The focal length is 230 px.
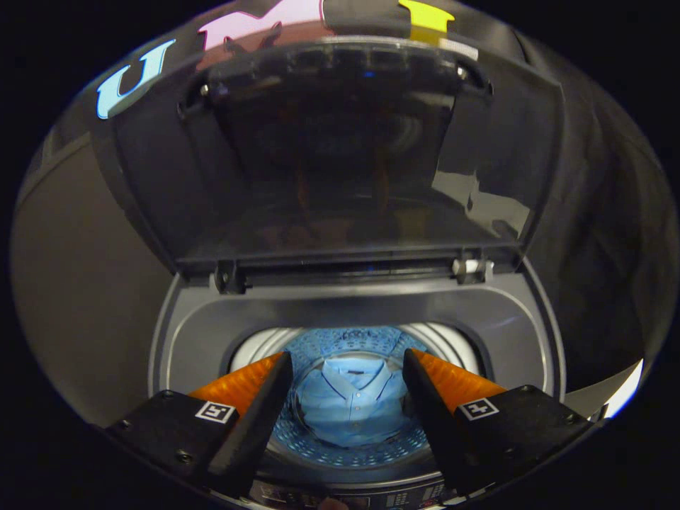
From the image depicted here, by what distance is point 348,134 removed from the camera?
125 millimetres

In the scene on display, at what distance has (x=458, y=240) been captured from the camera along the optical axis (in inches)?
7.31

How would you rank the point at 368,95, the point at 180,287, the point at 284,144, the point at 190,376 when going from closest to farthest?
the point at 368,95 < the point at 284,144 < the point at 190,376 < the point at 180,287

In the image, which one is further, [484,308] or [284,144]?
[484,308]

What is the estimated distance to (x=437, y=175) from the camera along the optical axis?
0.471ft

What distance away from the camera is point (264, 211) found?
0.547ft

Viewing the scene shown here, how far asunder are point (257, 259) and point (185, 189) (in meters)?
0.095

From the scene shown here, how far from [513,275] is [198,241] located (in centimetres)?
31.0

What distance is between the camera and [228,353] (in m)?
0.222

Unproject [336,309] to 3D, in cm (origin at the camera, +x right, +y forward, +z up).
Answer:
(-0.4, 20.3, -5.6)

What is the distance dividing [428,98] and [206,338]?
0.295 m

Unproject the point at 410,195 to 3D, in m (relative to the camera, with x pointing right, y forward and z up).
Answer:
(0.050, 0.157, 0.049)

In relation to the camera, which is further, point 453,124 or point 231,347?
point 231,347

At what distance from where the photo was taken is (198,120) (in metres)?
0.106

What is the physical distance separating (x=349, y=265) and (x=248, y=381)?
13.1 cm

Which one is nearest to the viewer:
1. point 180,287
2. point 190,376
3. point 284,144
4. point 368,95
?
point 368,95

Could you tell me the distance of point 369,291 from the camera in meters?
0.187

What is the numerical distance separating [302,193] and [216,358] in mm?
212

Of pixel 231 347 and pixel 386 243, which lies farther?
pixel 231 347

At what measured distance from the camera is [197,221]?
170 millimetres

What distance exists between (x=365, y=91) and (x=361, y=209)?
97 mm

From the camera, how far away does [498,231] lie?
0.576 ft

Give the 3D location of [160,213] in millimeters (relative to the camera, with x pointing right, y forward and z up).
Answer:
(-161, 159, 45)
